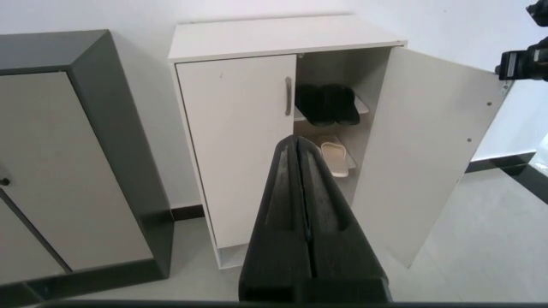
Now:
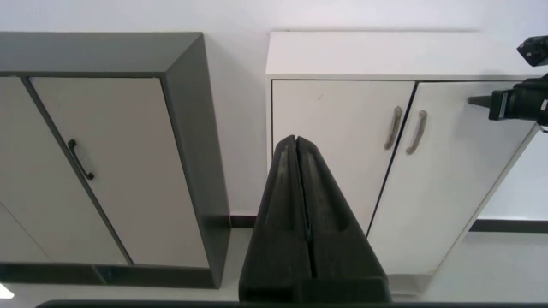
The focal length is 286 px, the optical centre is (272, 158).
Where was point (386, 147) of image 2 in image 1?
[286, 113]
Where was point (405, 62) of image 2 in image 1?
[290, 40]
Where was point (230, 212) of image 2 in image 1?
[170, 206]
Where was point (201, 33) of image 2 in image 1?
[108, 30]
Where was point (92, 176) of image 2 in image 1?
[7, 182]
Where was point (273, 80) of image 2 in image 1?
[176, 64]
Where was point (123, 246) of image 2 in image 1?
[57, 253]
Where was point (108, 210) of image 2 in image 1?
[33, 217]
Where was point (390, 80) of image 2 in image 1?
[277, 55]
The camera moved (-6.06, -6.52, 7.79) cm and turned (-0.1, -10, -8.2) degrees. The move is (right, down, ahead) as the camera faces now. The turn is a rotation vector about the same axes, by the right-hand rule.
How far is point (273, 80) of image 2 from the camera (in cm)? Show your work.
Same point in image 1: (176, 64)
Lens distortion: small
Without the rotation = (176, 64) rotated by (0.1, 10, 8.2) degrees = (242, 58)
Shift in x = 242 − 273 = -31 px
Pixels from centre = 242 − 272 = -30 px
Depth = (focal length × move right − pixels from centre × move ahead) ÷ shift = (286 × (-6.06) − (-30) × 7.79) ÷ (-31) = (-1733.16 − (-233.7)) ÷ (-31) = -1499.46 ÷ (-31) = 48.4 cm
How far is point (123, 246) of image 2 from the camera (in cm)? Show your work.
Same point in image 1: (57, 253)
Lens distortion: small
Without the rotation = (57, 253) rotated by (0.1, 10, 8.2) degrees = (117, 217)
Shift in y = 217 − 246 = -29 px
Pixels from centre = 217 − 158 = 59 px
Depth = (focal length × move down − pixels from centre × move ahead) ÷ shift = (286 × (-6.52) − 59 × 7.79) ÷ (-29) = (-1864.72 − 459.61) ÷ (-29) = -2324.33 ÷ (-29) = 80.1 cm
